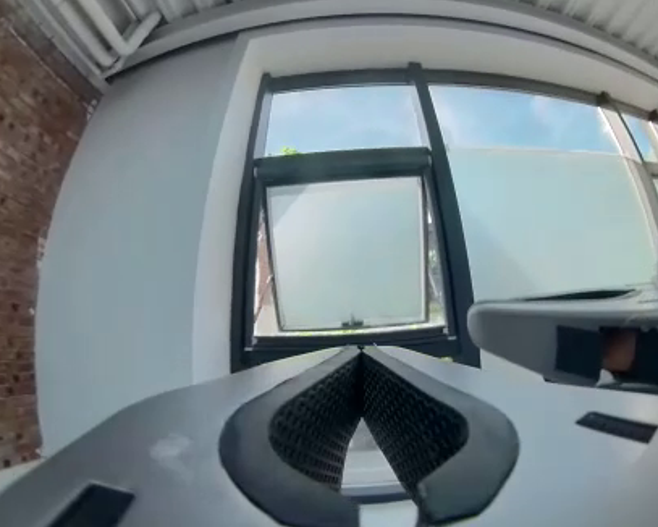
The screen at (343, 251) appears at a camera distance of 1.26 metres.
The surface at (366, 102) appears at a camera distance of 1.25 metres.
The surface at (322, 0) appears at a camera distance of 0.85 metres.
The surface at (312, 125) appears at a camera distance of 1.26 metres.
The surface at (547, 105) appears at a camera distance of 1.09 metres.
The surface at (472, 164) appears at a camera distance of 1.08 metres.
